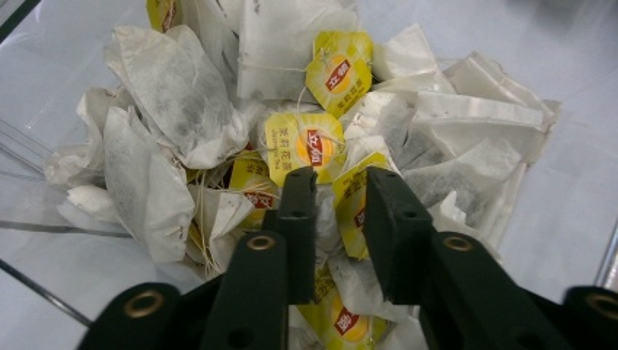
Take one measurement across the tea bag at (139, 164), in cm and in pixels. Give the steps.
True span ≈ 6.1 cm
Edges: (118, 108), (176, 260)
Span in pixels = √((176 - 118)² + (260 - 108)²) = 163 px
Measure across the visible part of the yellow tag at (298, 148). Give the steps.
True span ≈ 2.9 cm
Edges: (268, 150), (342, 146)
Span in pixels = √((342 - 268)² + (150 - 146)²) = 74 px
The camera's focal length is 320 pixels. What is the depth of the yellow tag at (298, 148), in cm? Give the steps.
Depth = focal length · true span / span in pixels = 320 · 2.9 / 74 = 12.5 cm
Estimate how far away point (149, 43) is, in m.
0.110
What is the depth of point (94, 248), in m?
0.163
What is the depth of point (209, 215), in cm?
11.1
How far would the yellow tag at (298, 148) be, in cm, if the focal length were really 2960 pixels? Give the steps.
Depth = focal length · true span / span in pixels = 2960 · 2.9 / 74 = 116.0 cm
